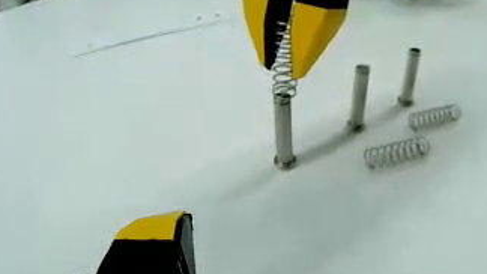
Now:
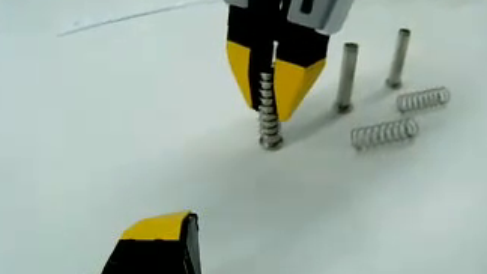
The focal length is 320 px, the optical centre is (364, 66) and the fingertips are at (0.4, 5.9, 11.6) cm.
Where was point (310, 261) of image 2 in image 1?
out of view
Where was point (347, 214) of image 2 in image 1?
[359, 231]
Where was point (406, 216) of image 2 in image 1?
[418, 231]
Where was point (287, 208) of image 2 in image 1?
[301, 226]
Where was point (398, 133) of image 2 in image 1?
[410, 152]
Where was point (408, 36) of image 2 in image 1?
[418, 55]
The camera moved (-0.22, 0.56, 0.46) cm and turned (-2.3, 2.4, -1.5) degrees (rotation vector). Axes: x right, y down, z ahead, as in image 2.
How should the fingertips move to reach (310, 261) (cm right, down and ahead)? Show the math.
Same point in image 1: out of view, so can't triangulate
Depth ~ 14.4 cm
Right of the camera ~ -2.8 cm
Down from the camera ~ 10.2 cm
From the fingertips = (right, down, depth) - fingertips = (-2.8, 10.2, 14.4) - (0.4, 5.9, 11.6) = (-3.2, 4.3, 2.8) cm
Would the fingertips close on that exact spot? no
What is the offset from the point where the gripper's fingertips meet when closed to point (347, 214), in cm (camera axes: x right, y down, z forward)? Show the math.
Same point in image 1: (359, 231)
Lens distortion: too large to triangulate
Depth ~ 17.7 cm
Right of the camera ~ -1.0 cm
Down from the camera ~ 8.8 cm
From the fingertips = (right, down, depth) - fingertips = (-1.0, 8.8, 17.7) - (0.4, 5.9, 11.6) = (-1.4, 2.9, 6.1) cm
Would the fingertips close on that exact spot? no
